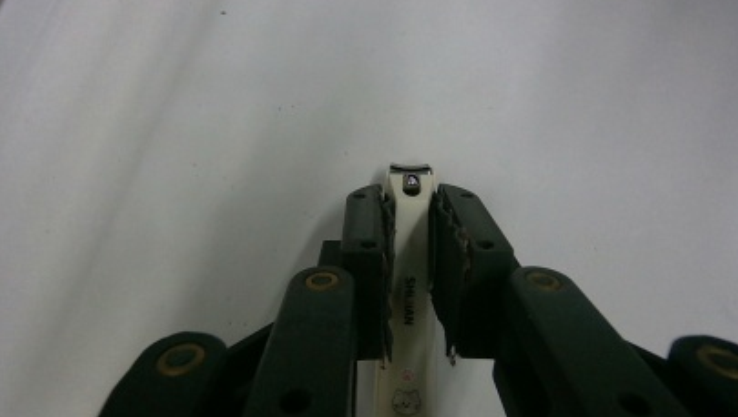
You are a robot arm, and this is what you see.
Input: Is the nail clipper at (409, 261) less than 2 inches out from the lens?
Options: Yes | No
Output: No
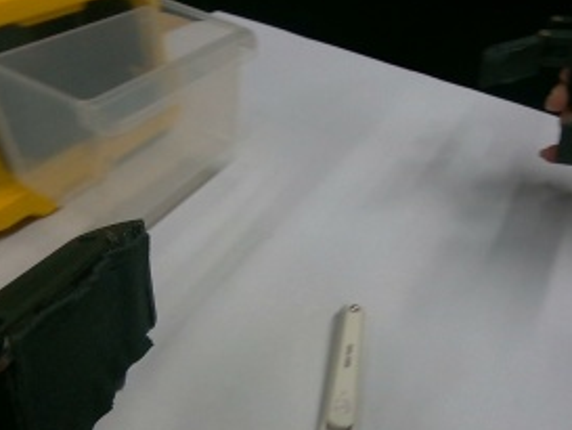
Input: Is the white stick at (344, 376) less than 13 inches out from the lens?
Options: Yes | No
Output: Yes
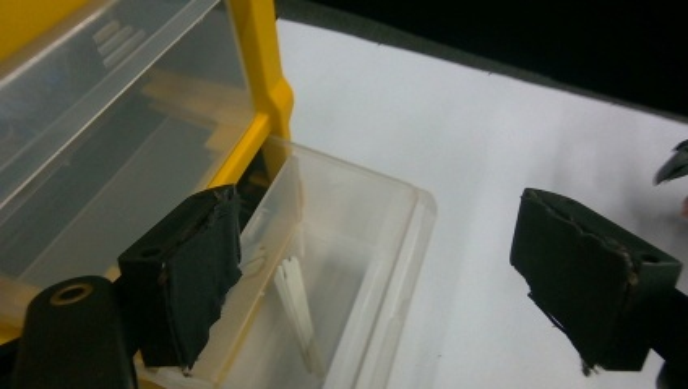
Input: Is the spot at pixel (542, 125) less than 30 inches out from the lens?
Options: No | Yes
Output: Yes
